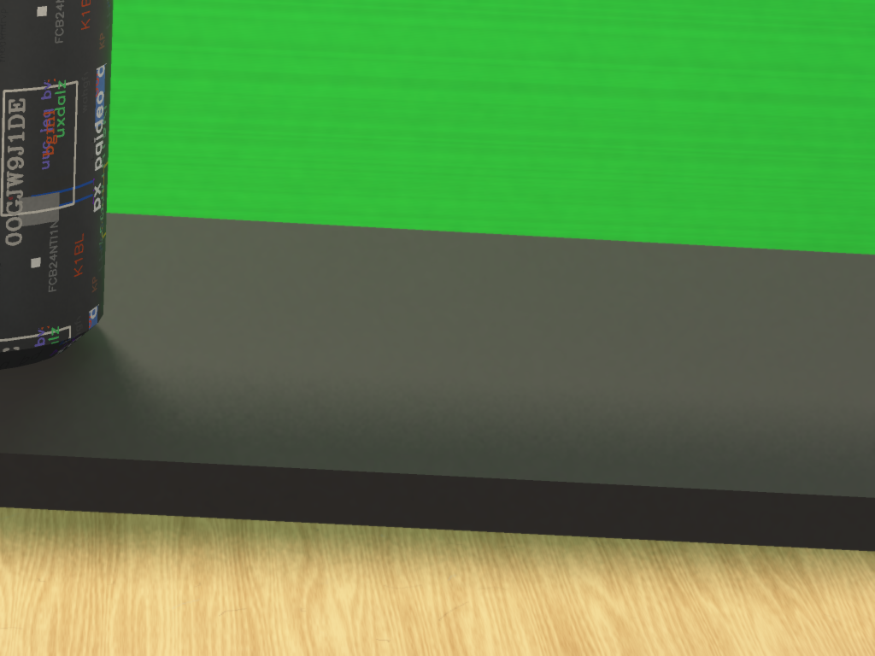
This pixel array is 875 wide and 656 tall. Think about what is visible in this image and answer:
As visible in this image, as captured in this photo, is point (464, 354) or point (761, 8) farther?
point (761, 8)

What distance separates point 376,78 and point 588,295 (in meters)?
0.621

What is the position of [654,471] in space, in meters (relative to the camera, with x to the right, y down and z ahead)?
(0.043, 0.029, 0.603)

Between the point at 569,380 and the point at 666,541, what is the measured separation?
69.8 cm

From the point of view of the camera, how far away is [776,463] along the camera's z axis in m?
0.612

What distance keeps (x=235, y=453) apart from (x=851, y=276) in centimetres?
21.2

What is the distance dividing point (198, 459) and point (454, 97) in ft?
2.477

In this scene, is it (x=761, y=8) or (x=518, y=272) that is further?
(x=761, y=8)

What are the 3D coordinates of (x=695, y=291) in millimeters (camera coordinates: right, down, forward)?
(62, -9, 729)

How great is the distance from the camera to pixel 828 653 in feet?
4.051

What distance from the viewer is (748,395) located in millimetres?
654

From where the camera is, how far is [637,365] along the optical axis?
67.0 cm

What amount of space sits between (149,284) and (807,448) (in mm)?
169

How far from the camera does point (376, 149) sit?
1.339 meters

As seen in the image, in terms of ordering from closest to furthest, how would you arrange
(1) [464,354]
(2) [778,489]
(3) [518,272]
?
(2) [778,489] < (1) [464,354] < (3) [518,272]

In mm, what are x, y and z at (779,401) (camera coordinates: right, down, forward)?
(73, 16, 651)

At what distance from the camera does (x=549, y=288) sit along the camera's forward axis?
72.4cm

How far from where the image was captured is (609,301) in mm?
716

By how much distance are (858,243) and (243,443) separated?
0.804 metres

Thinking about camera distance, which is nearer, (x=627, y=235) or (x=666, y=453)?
(x=666, y=453)

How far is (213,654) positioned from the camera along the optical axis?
1.194 meters

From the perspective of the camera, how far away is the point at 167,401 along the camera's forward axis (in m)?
0.626

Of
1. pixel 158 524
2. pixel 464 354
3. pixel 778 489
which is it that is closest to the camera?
pixel 778 489
